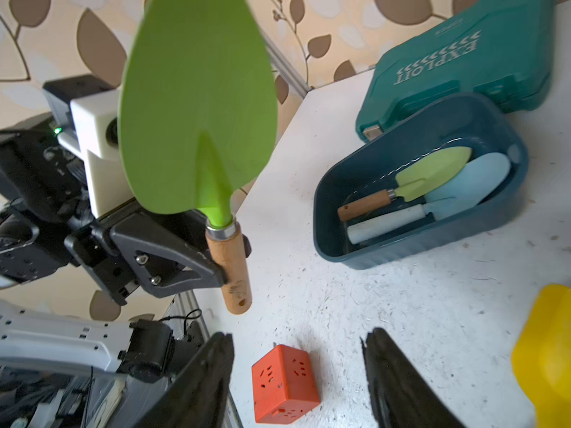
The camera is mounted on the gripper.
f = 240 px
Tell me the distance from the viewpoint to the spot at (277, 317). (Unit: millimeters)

418 millimeters.

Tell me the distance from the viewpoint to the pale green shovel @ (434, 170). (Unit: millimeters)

308 millimeters.

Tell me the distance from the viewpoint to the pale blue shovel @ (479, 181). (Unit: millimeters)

256 millimeters.

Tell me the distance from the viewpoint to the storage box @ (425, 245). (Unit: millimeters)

264 millimeters.

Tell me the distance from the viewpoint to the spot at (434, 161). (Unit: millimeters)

315 millimeters.

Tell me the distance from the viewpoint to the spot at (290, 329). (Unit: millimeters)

386 millimeters.

